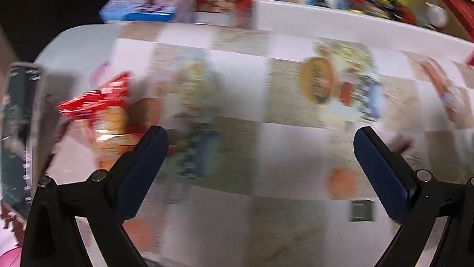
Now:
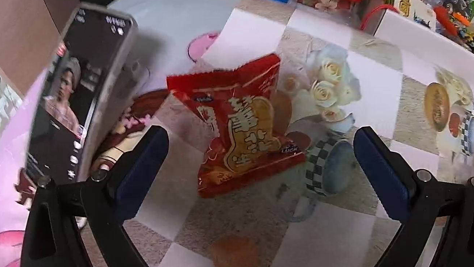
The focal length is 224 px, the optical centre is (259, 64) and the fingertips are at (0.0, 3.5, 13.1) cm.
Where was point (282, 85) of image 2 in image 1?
[153, 93]
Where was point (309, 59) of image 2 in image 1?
[174, 65]
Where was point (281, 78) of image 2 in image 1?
[152, 87]
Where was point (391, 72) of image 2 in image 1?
[255, 59]
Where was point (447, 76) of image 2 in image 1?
[334, 47]
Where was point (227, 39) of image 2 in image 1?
[112, 65]
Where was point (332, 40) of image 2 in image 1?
[193, 45]
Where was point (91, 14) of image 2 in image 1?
[21, 69]
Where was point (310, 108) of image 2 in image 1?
[178, 107]
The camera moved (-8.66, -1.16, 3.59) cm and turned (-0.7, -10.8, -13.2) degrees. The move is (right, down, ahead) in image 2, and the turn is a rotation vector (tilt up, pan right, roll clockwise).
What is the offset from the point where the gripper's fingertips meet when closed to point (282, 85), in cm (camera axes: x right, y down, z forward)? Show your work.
Same point in image 1: (153, 93)
Lens distortion: too large to triangulate
Depth by eye ≈ 18.6 cm
Right of the camera = (x - centre x) · depth / focal length = (282 - 259) · 18.6 / 224 = 1.9 cm
Down from the camera = (y - centre y) · depth / focal length = (85 - 64) · 18.6 / 224 = 1.7 cm
Offset = (right, down, depth) - fingertips = (1.9, 1.7, 18.6) - (0.0, 3.5, 13.1) = (1.9, -1.8, 5.5) cm
Between the fingers? no
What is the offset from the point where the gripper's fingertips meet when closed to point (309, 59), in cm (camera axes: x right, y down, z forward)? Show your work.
Same point in image 1: (174, 65)
Lens distortion: small
Corrected for the turn = (174, 65) rotated by (0.7, 10.8, 13.2) degrees = (221, 49)
Parallax in x = 221 - 309 = -88 px
Pixels from centre = 221 - 259 = -38 px
Depth = (focal length · move right - pixels from centre · move ahead) / parallax = (224 · (-8.66) - (-38) · 3.59) / (-88) = (-1939.84 - (-136.42)) / (-88) = -1803.42 / (-88) = 20.5 cm
Right of the camera = (x - centre x) · depth / focal length = (309 - 259) · 20.5 / 224 = 4.6 cm
Down from the camera = (y - centre y) · depth / focal length = (59 - 64) · 20.5 / 224 = -0.5 cm
Offset = (right, down, depth) - fingertips = (4.6, -0.5, 20.5) - (0.0, 3.5, 13.1) = (4.6, -4.0, 7.4) cm
Between the fingers? no
